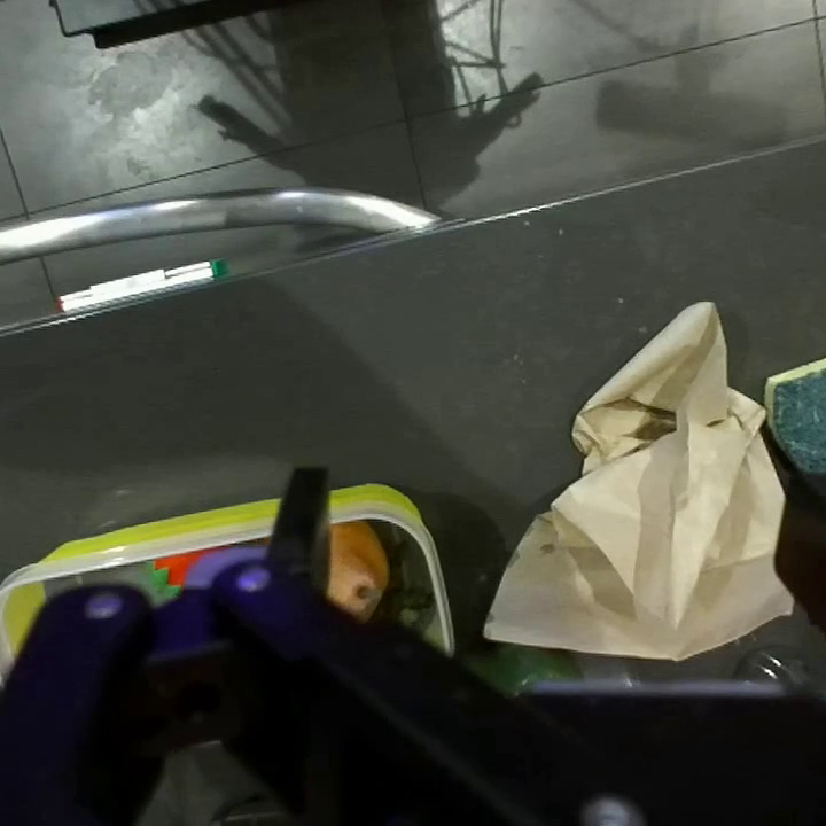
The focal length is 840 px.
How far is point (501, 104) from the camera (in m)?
1.270
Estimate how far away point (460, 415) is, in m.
0.471
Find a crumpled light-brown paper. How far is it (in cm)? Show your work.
Location: (657, 539)
Edges: (617, 371), (642, 657)
Size in the image = √((642 − 617)² + (657 − 371)²) = 287 px
Real size ≈ 14.8 cm
Distance from the camera = focal length × real size ÷ size in the image = 840 × 14.8 ÷ 287 = 43.3 cm
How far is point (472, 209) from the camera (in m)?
1.314
